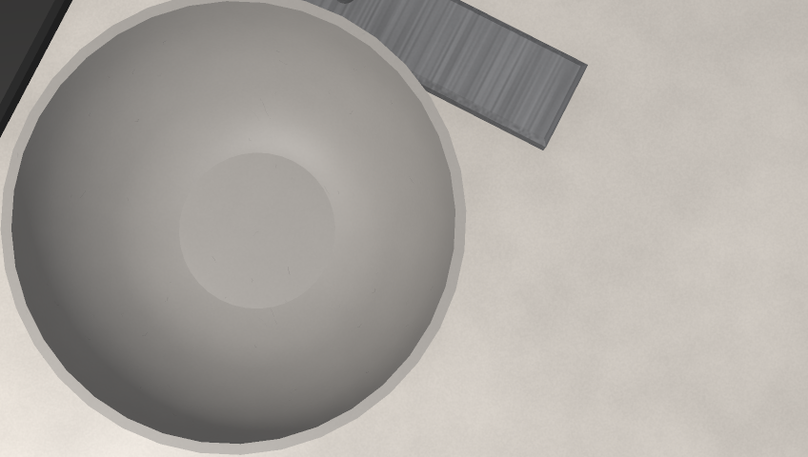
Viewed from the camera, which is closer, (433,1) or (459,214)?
(459,214)

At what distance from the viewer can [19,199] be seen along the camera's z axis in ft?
1.023

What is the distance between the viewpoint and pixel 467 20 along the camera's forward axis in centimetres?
35.3

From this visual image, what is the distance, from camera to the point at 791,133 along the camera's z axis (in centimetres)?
36.2

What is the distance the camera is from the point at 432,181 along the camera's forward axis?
1.078 ft

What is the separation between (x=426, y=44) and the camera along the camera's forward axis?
0.352m

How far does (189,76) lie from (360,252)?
0.077 meters

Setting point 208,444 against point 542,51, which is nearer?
point 208,444

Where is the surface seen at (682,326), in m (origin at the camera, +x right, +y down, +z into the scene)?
(0.091, 0.032, 0.359)

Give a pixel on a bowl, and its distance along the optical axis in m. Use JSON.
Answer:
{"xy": [233, 224], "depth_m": 0.357}

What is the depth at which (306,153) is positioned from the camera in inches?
14.08

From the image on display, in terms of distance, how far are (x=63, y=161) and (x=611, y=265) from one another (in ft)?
0.575

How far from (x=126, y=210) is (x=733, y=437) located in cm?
20.8

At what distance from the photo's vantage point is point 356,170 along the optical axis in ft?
1.162

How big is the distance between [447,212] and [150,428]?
103mm

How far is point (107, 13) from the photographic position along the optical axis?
0.365 m

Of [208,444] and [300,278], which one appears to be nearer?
[208,444]

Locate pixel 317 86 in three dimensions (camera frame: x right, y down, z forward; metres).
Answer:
(-0.027, -0.045, 0.345)
